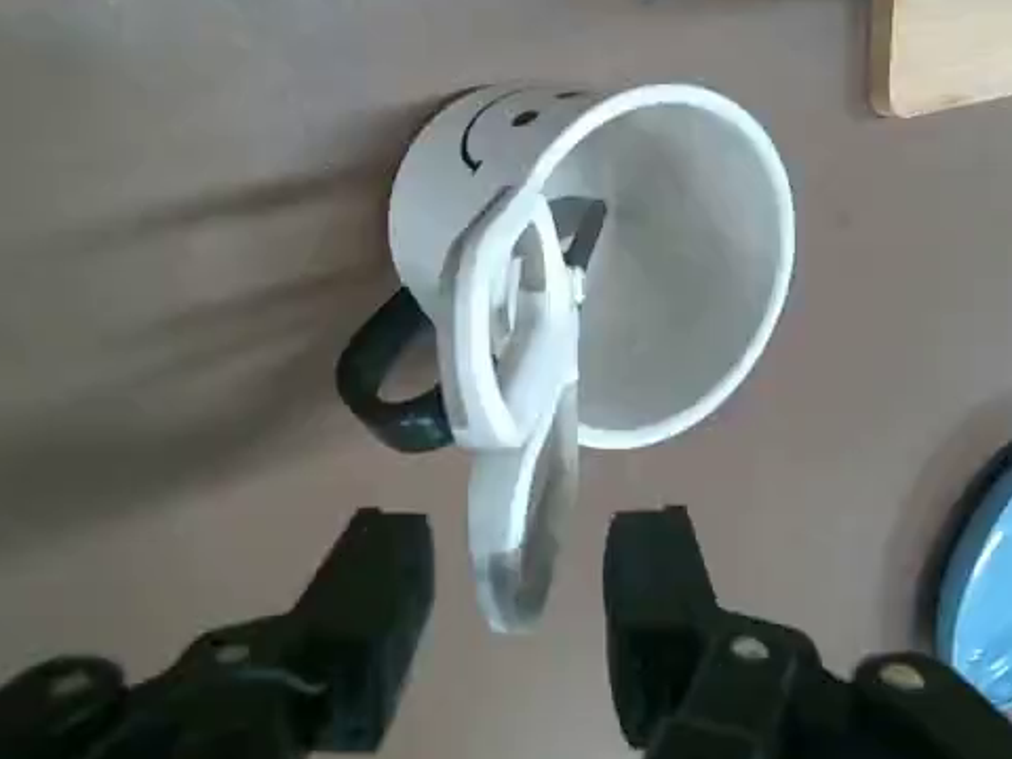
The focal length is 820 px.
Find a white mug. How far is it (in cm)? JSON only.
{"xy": [707, 268], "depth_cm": 24.9}
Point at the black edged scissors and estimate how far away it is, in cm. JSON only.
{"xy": [547, 384], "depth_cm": 16.5}
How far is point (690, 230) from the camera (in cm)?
25.4
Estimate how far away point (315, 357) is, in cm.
25.5
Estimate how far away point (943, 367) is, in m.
0.445
